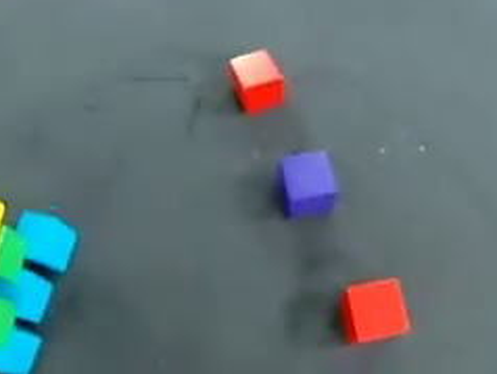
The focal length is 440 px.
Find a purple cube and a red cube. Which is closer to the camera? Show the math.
Purple cube: at (305, 170), depth ≈ 25.5 cm
Red cube: at (376, 304), depth ≈ 22.4 cm
Compare the depths: 22.4 < 25.5
Closer to the camera: red cube
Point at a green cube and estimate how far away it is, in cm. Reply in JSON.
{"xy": [1, 314], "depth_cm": 24.5}
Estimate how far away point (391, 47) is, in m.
0.310
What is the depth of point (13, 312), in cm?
25.5
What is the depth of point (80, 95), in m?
0.343
